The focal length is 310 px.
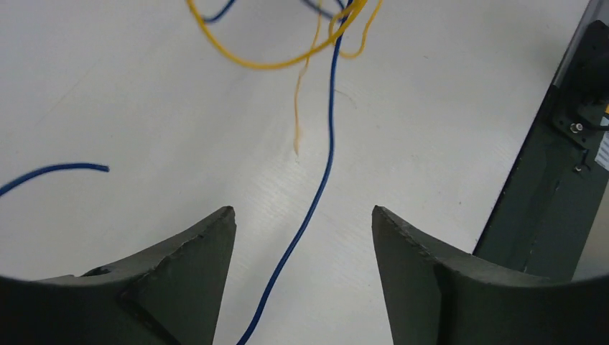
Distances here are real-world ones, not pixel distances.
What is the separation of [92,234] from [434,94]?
15.30 inches

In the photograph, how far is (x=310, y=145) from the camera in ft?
1.09

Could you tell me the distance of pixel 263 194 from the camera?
1.027ft

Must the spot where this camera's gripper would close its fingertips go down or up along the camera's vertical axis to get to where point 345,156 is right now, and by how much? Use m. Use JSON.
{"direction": "up", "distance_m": 0.039}

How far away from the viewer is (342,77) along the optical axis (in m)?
0.35

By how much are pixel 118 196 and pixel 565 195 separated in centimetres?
51.7

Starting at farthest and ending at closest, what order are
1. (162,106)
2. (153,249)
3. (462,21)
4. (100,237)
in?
(462,21)
(162,106)
(100,237)
(153,249)

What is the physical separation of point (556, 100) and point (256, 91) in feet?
1.30

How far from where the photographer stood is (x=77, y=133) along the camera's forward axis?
0.28 m

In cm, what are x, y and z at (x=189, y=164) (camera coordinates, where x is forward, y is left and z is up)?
(30.2, 11.5, 1.1)

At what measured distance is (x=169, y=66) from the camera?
311mm

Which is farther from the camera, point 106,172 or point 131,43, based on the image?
point 131,43

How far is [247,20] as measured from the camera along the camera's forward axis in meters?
0.34

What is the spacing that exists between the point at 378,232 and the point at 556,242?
0.38 m

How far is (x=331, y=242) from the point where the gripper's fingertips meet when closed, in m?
0.18

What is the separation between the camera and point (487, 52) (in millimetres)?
401

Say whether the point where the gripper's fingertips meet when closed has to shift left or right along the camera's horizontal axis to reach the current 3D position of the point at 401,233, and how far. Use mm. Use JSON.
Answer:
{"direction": "right", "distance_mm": 33}

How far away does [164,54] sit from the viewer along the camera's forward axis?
311mm

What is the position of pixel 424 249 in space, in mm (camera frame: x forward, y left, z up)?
(91, -34, -22)

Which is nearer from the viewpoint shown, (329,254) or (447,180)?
(329,254)

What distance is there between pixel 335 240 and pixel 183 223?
0.15m

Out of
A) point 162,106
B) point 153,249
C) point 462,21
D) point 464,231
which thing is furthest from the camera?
point 462,21

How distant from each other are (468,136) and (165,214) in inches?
13.72

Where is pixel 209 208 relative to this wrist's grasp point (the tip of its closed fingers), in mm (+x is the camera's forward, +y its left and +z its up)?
(150, 94, -14)

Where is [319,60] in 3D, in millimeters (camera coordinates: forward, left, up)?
(347, -11, 128)

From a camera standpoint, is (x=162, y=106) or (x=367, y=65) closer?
(x=162, y=106)

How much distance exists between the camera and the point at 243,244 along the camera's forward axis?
0.991 ft
